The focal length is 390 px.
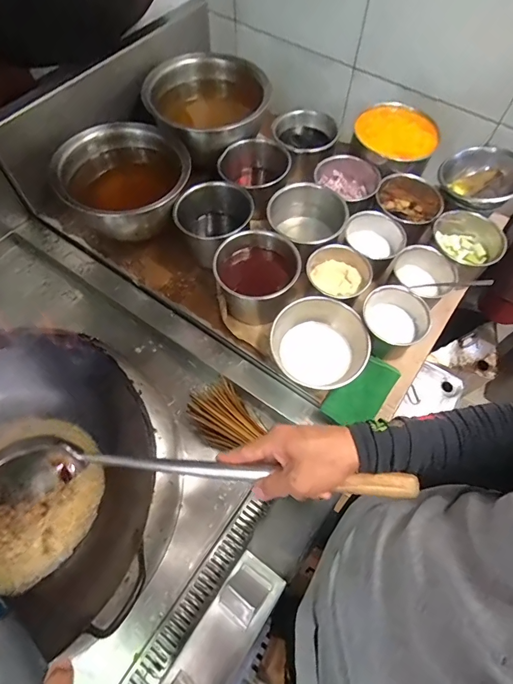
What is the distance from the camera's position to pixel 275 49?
116.8cm

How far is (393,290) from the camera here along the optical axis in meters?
0.708

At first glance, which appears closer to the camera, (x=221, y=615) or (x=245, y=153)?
(x=221, y=615)

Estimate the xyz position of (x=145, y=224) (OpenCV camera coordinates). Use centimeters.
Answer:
(-23.2, -24.6, 82.2)

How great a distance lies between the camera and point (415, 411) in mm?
1175

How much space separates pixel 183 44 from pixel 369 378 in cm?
95.7

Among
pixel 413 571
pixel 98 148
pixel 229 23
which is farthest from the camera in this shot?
pixel 229 23

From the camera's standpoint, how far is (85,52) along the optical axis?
2.913 ft

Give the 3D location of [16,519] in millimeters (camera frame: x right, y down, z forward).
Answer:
(-374, 277, 612)

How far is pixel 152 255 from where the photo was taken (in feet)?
2.832

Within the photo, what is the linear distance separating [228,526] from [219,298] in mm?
421

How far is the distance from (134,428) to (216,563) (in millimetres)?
270

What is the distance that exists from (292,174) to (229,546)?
0.773m

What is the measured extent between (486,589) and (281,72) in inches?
53.93

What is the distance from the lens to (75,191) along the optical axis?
86.5 centimetres

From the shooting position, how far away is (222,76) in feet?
3.023

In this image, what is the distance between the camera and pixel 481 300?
112.5 cm

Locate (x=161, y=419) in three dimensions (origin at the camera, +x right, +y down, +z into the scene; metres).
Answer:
(-0.168, 0.137, 0.696)

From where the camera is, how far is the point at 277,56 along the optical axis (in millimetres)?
1174

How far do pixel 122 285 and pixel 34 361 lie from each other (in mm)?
253

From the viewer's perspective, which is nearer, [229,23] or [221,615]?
[221,615]

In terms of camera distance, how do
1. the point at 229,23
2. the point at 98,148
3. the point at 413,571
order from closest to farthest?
1. the point at 413,571
2. the point at 98,148
3. the point at 229,23

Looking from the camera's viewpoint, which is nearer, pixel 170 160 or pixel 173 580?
pixel 173 580
